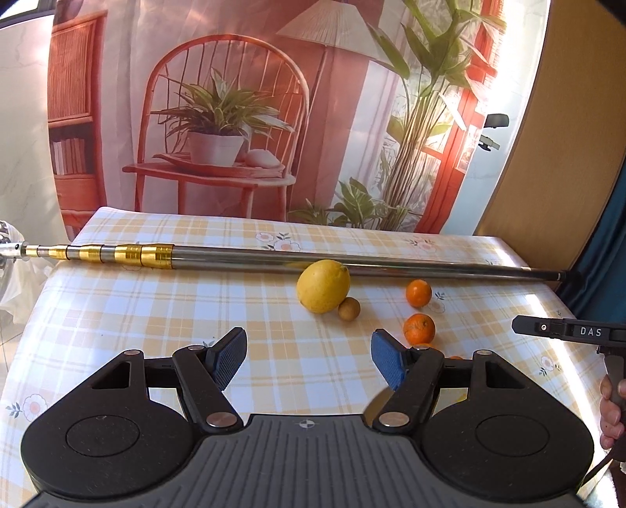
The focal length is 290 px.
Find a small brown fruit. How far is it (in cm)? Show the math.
Pixel: (348, 310)
Edge pixels: (341, 319), (357, 300)
Apparent size = √((357 − 341)² + (319 − 300)²) = 25 px
Physical size ≈ 2.8 cm
Distance = focal length × physical size / apparent size = 290 × 2.8 / 25 = 32.5 cm
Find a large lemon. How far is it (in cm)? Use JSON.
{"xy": [323, 286], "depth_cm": 30.0}
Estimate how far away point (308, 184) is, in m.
0.768
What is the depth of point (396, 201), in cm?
80.9
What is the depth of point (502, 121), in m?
0.766
